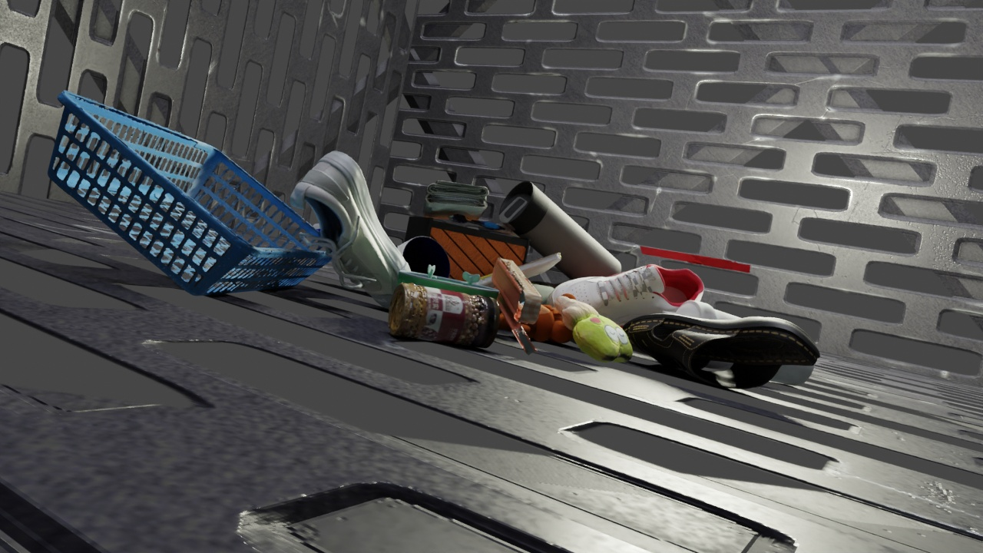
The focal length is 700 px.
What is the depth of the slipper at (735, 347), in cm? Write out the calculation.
Opposite edges: (634, 347), (820, 354)
True size across the view ≈ 22.6 cm
Size in pixels = √((820 − 634)² + (354 − 347)²) = 186 px
Distance from the camera = focal length × true size ÷ size in pixels = 700 × 22.6 ÷ 186 = 85.1 cm
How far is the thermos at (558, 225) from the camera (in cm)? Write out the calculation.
Opposite edges: (513, 187), (612, 275)
True size across the view ≈ 23.1 cm
Size in pixels = √((612 − 513)² + (275 − 187)²) = 132 px
Distance from the camera = focal length × true size ÷ size in pixels = 700 × 23.1 ÷ 132 = 122.5 cm
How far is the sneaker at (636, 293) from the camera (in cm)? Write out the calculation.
Opposite edges: (550, 302), (697, 275)
True size across the view ≈ 22.1 cm
Size in pixels = √((697 − 550)² + (302 − 275)²) = 149 px
Distance from the camera = focal length × true size ÷ size in pixels = 700 × 22.1 ÷ 149 = 103.8 cm
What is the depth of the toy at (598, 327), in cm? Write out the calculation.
Opposite edges: (554, 303), (632, 356)
True size across the view ≈ 11.9 cm
Size in pixels = √((632 − 554)² + (356 − 303)²) = 94 px
Distance from the camera = focal length × true size ÷ size in pixels = 700 × 11.9 ÷ 94 = 88.6 cm
